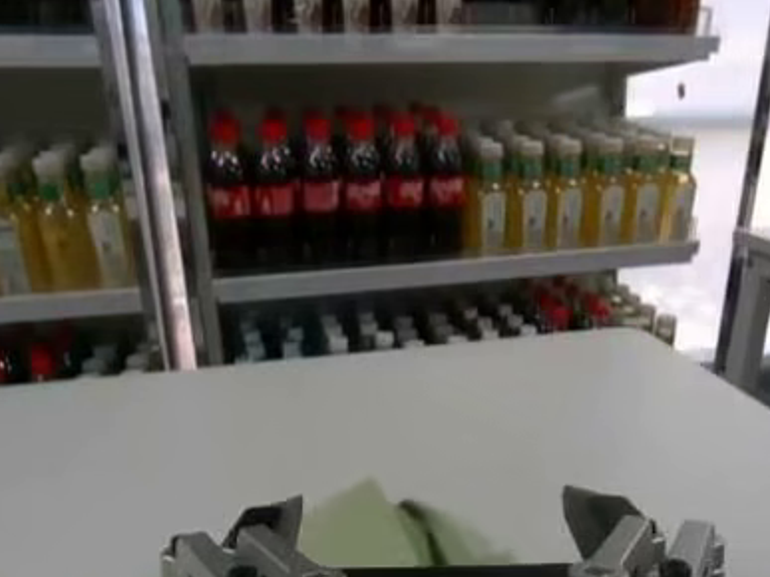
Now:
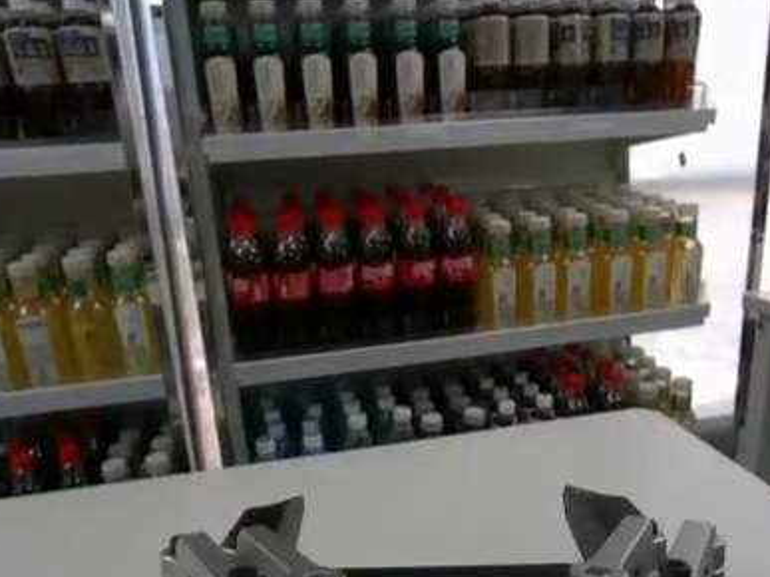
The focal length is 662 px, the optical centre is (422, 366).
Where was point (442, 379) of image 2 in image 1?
[426, 306]
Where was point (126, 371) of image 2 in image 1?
[100, 282]
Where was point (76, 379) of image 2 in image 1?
[48, 288]
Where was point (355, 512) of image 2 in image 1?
[335, 411]
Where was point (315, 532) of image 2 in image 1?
[293, 428]
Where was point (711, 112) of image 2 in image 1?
[714, 40]
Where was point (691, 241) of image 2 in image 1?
[685, 176]
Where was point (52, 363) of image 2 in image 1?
[22, 271]
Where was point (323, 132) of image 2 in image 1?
[311, 37]
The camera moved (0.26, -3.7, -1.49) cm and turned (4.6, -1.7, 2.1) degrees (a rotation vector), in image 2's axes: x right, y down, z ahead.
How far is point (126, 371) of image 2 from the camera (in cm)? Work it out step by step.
In image 1: (100, 282)
Lens distortion: small
With the camera's turn undone = (100, 282) rotated by (-4.6, 1.7, -2.1) degrees = (124, 348)
Parallax in y = 348 - 371 = -23 px
Pixels from centre = 348 - 366 = -18 px
Depth = (focal length × move down - pixels from centre × move ahead) / parallax = (662 × (-3.7) - (-18) × (-1.49)) / (-23) = (-2449.4 - 26.82) / (-23) = -2476.22 / (-23) = 107.7 cm
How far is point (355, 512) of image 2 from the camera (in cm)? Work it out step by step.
In image 1: (335, 411)
Lens distortion: small
With the camera's turn undone = (335, 411) rotated by (-4.6, 1.7, -2.1) degrees = (357, 467)
Parallax in y = 467 - 512 = -45 px
Pixels from centre = 467 - 366 = 101 px
Depth = (focal length × move down - pixels from centre × move ahead) / parallax = (662 × (-3.7) - 101 × (-1.49)) / (-45) = (-2449.4 - (-150.49)) / (-45) = -2298.91 / (-45) = 51.1 cm
